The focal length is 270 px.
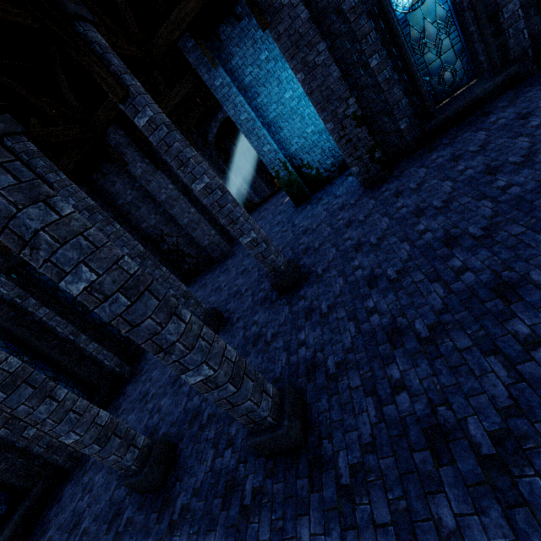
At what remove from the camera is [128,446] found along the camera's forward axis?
4793 mm

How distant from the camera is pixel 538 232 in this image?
12.6 feet

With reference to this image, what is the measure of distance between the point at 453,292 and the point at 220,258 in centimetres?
1196

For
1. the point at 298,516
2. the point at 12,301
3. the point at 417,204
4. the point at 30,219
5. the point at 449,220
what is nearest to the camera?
the point at 30,219

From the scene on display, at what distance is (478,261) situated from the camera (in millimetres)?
4129

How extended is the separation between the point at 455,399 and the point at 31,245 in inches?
180

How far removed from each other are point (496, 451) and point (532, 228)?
3.23 meters

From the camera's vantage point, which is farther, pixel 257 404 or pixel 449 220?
pixel 449 220

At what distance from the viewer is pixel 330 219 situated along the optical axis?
360 inches

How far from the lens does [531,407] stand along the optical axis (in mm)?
2564

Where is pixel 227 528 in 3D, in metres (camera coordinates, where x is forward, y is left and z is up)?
(3.58, 0.56, -3.42)

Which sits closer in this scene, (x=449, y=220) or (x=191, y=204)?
(x=449, y=220)

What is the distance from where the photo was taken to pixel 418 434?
298 centimetres

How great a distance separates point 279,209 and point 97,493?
508 inches

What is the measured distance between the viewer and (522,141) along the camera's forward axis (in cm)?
558

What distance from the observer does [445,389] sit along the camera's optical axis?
124 inches

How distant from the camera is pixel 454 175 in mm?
6285

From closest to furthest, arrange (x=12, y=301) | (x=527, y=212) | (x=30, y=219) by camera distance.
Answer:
(x=30, y=219), (x=527, y=212), (x=12, y=301)

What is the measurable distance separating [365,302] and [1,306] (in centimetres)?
1077

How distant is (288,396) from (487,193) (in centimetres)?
520

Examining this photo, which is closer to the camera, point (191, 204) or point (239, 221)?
point (239, 221)

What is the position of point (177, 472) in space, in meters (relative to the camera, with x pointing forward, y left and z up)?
(4.95, 1.71, -3.70)

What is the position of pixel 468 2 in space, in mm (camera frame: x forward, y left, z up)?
(6801, -4984, 6748)
